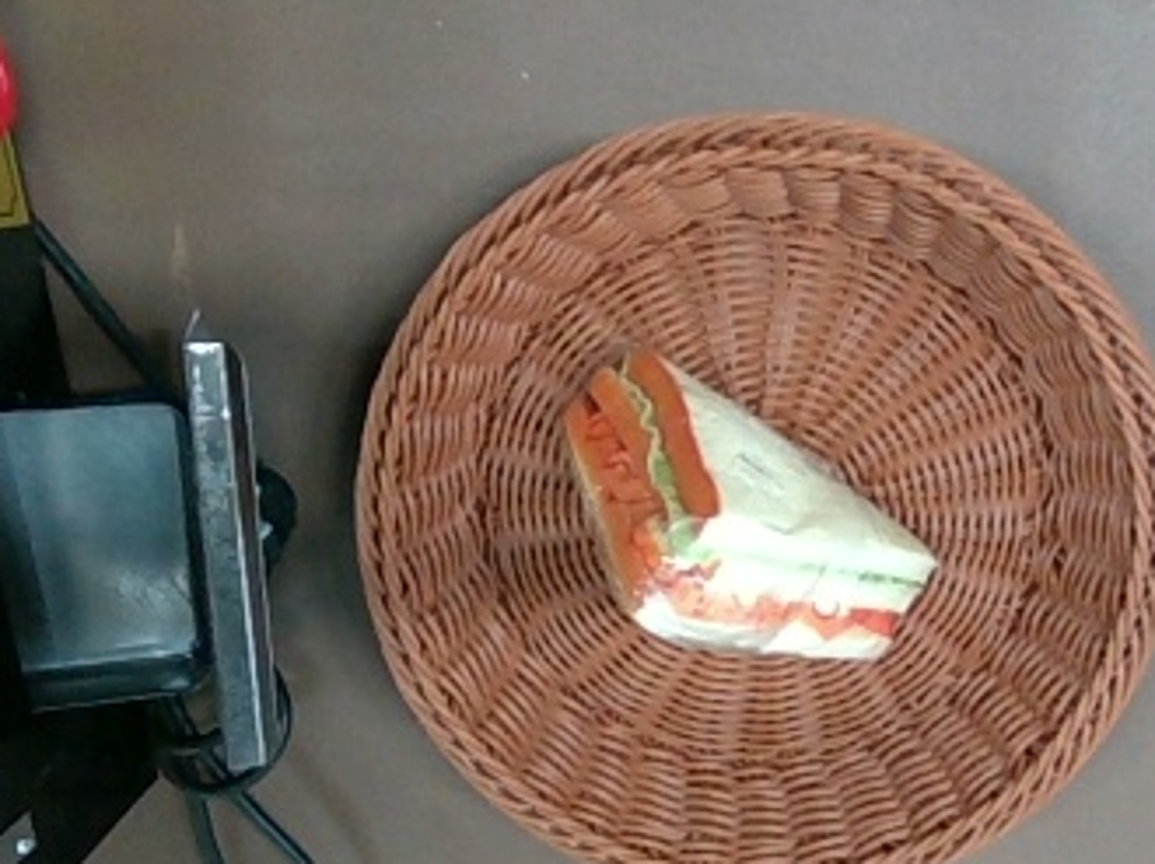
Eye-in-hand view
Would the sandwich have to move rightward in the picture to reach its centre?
no
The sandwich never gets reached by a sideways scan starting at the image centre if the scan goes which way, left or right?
left
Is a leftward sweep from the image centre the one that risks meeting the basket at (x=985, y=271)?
no
